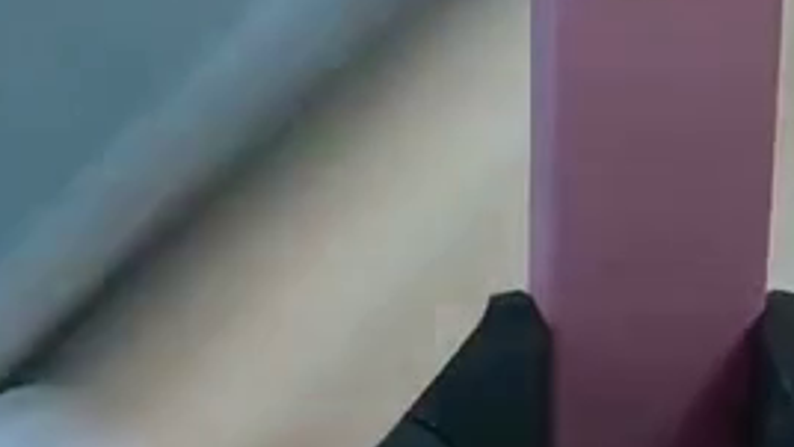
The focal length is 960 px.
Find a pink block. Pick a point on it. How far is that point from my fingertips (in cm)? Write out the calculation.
Where the fingertips would meet: at (625, 351), depth ≈ 11.0 cm
Pink block: at (659, 45), depth ≈ 9.1 cm
Ahead = object depth - fingertip depth = 9.1 - 11.0 = -1.9 cm
Right of the fingertips ≈ 0.1 cm
Down from the fingertips ≈ -3.2 cm
Straight-line distance = sqrt(ahead^2 + right^2 + down^2) = sqrt((-1.9)^2 + 0.1^2 + (-3.2)^2) = 3.7 cm
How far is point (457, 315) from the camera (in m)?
0.329
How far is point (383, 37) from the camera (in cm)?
37.4
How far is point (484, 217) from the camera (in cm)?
34.2
